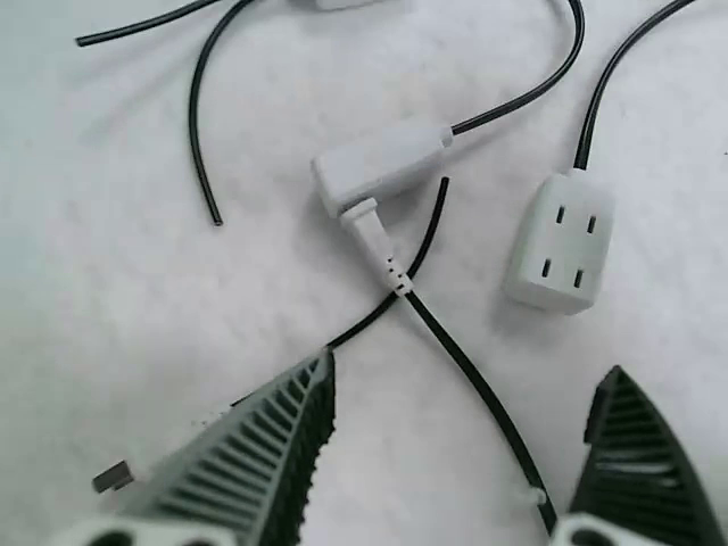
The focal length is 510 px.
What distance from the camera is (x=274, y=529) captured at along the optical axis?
0.080 meters

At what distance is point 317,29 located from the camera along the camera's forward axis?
0.755 ft

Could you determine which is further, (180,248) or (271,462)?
(180,248)

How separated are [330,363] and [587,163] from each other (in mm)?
151

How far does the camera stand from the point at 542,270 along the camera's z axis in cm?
18.5

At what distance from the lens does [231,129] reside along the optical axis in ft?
0.734

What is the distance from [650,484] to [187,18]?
0.248 metres

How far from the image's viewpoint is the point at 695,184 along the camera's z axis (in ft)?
0.688

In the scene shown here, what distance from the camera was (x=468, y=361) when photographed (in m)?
0.198

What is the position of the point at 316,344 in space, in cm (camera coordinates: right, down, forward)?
(-1.9, 2.9, 20.6)

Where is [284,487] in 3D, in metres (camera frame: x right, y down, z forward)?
(-0.013, 0.036, 0.086)

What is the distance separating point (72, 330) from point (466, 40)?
207 mm

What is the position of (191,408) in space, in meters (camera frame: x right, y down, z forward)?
(-0.068, 0.054, 0.203)

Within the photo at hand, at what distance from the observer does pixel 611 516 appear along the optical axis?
79 millimetres

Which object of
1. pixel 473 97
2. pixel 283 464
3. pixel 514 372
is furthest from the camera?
pixel 473 97

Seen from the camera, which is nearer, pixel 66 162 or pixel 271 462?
pixel 271 462

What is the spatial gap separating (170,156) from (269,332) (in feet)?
0.291

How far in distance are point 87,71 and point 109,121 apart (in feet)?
0.091

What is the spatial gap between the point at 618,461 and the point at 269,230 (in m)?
0.160

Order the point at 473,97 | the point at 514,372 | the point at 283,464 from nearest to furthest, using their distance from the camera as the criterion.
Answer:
1. the point at 283,464
2. the point at 514,372
3. the point at 473,97

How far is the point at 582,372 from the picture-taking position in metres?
0.199

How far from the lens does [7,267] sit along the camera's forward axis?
217 millimetres

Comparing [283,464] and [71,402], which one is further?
[71,402]
